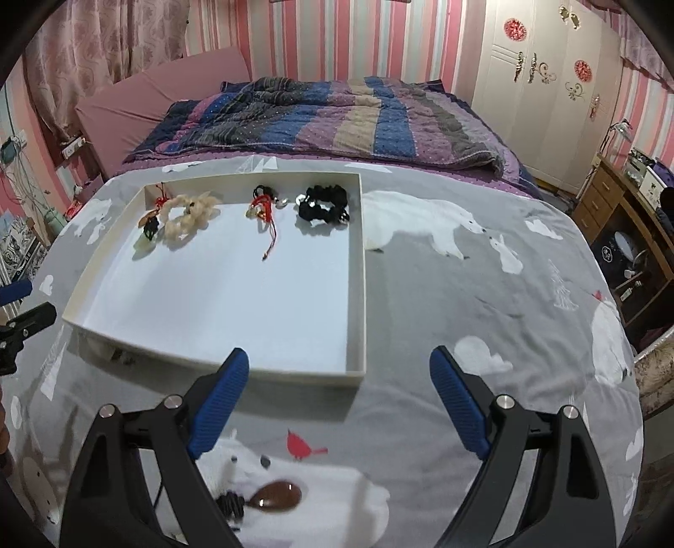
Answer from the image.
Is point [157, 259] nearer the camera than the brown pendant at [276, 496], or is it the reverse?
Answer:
brown pendant at [276, 496]
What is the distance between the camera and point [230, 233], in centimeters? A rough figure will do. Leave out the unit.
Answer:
28
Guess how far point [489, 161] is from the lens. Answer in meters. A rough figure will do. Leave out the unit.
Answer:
0.82
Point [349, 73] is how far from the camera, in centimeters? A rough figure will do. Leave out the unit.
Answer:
205
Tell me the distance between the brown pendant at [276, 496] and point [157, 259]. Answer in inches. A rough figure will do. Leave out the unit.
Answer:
11
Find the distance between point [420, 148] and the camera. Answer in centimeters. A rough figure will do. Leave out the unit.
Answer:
89
